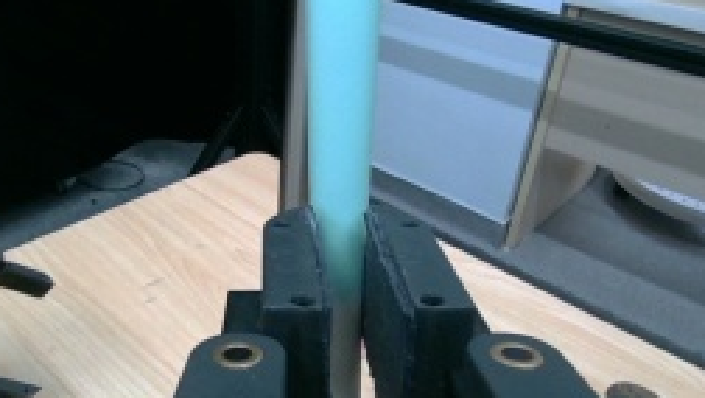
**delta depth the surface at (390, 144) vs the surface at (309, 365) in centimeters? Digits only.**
183.6

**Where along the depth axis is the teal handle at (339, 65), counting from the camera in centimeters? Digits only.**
8.9

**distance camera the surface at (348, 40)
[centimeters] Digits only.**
8.8

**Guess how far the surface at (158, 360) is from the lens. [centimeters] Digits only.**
50.6

